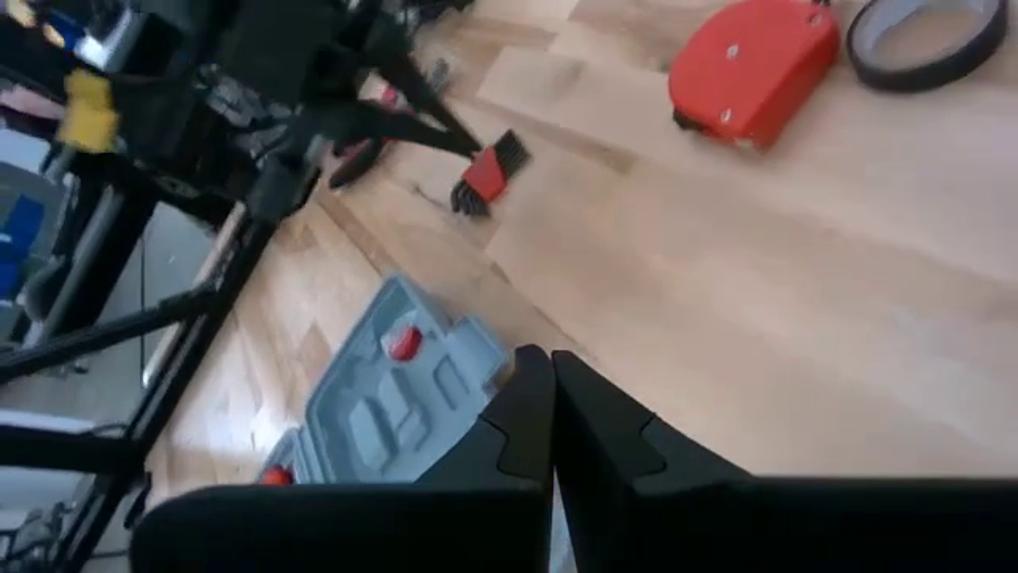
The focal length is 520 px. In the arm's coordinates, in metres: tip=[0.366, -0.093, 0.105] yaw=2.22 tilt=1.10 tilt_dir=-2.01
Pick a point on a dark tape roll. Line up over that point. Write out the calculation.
Dark tape roll: pixel (988, 37)
Going straight down, the gripper lands at: (746, 462)
Offset right in the image ~ 0.110 m
Offset up in the image ~ 0.114 m
Image right, in the arm's axes = (cos(yaw), sin(yaw)) = (cos(2.22), sin(2.22)) = (-0.605, 0.797)
Image up, in the arm's axes = (-sin(yaw), cos(yaw)) = (-0.797, -0.605)
Move = offset right * image right + offset up * image up = 0.110 * (-0.605, 0.797) + 0.114 * (-0.797, -0.605) = (-0.157, 0.019) m
Goal = tip + move = (0.366, -0.093) + (-0.157, 0.019) = (0.209, -0.074) m
Distance to move = sqrt((-0.157)**2 + 0.019**2) = 0.158 m
Lined up to begin with (within 0.02 m)? 0.158 >= 0.02, so no
